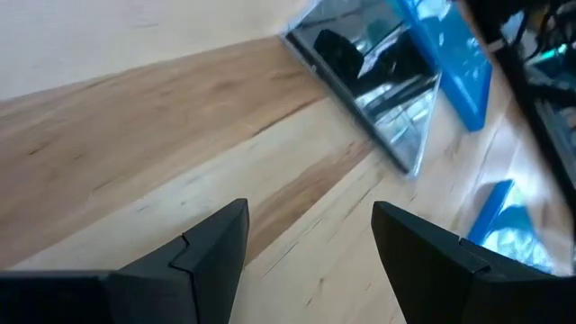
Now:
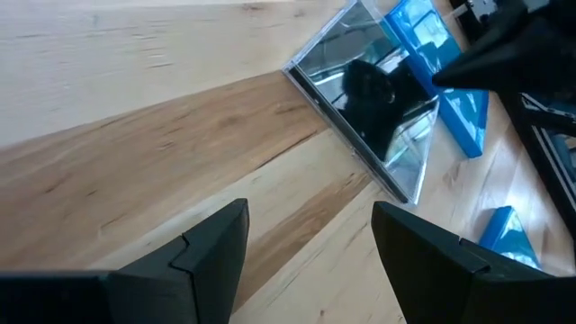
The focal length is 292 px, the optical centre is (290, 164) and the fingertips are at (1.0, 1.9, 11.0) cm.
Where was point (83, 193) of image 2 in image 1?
[71, 155]
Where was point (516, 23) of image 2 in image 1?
out of view
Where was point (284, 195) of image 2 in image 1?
[282, 163]
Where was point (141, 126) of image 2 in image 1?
[130, 88]
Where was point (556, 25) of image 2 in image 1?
out of view
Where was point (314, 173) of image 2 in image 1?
[312, 141]
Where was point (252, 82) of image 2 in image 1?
[247, 46]
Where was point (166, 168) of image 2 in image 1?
[158, 132]
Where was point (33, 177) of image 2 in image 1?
[16, 139]
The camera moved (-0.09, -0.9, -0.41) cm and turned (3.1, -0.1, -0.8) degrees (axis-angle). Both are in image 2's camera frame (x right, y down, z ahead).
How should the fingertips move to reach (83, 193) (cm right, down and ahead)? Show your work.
Same point in image 1: (71, 155)
Lens distortion: small
Without the rotation = (71, 155) rotated by (-3.1, 0.1, 0.8) degrees = (72, 168)
Disparity in y = 168 − 193 = -25 px
Pixels from centre = 168 − 164 = 4 px
Depth = (focal length × move down − pixels from centre × move ahead) / disparity = (292 × (-0.9) − 4 × (-0.41)) / (-25) = (-262.8 − (-1.64)) / (-25) = -261.16 / (-25) = 10.4 cm
Right of the camera = (x − centre x) × depth / focal length = (83 − 290) × 10.4 / 292 = -7.4 cm
Down from the camera = (y − centre y) × depth / focal length = (193 − 164) × 10.4 / 292 = 1.0 cm
From the fingertips = (right, down, depth) − fingertips = (-7.4, 1.0, 10.4) − (1.0, 1.9, 11.0) = (-8.4, -0.9, -0.6) cm
Is that point where the fingertips would close? no
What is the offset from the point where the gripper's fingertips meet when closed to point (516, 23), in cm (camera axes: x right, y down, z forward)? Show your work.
Same point in image 1: out of view, so can't triangulate
Depth by eye ≈ 19.9 cm
Right of the camera ≈ 15.6 cm
Down from the camera ≈ -9.7 cm
From the fingertips = (right, down, depth) − fingertips = (15.6, -9.7, 19.9) − (1.0, 1.9, 11.0) = (14.6, -11.6, 8.9) cm
Is that point where the fingertips would close? no
